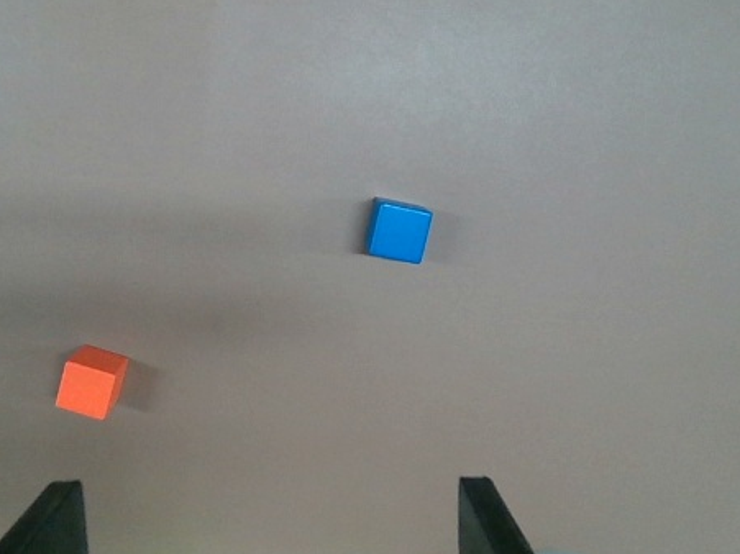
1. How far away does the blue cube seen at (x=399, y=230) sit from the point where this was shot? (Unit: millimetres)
588 millimetres
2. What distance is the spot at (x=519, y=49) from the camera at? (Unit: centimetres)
60.5 centimetres
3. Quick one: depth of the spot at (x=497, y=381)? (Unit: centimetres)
67.9 centimetres
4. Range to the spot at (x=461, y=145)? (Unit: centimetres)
62.0 centimetres
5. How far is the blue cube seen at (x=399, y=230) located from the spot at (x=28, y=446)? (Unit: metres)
0.455 metres
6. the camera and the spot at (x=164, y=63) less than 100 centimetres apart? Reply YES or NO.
YES
